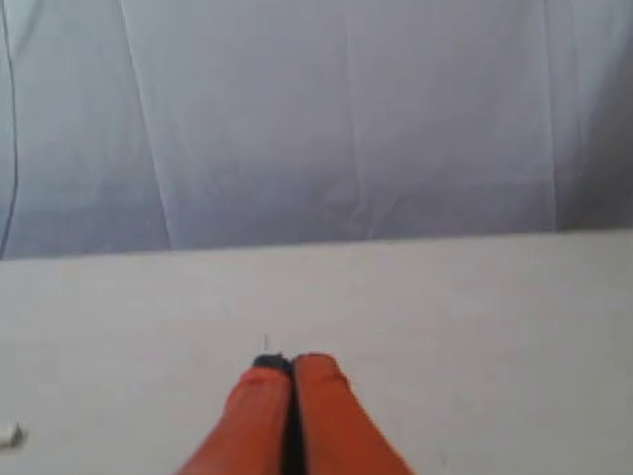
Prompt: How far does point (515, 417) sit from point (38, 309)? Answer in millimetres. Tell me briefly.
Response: Around 431 millimeters, point to point.

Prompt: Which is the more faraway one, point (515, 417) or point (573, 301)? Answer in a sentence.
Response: Point (573, 301) is farther.

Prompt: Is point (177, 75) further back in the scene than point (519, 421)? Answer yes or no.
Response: Yes.

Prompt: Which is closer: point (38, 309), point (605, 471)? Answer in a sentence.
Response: That's point (605, 471).

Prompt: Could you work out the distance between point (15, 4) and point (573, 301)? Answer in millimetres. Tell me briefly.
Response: Around 643 millimeters.

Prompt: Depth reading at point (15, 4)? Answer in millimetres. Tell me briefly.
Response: Roughly 725 millimeters from the viewpoint.

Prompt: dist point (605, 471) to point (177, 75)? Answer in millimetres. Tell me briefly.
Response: Approximately 566 millimeters.

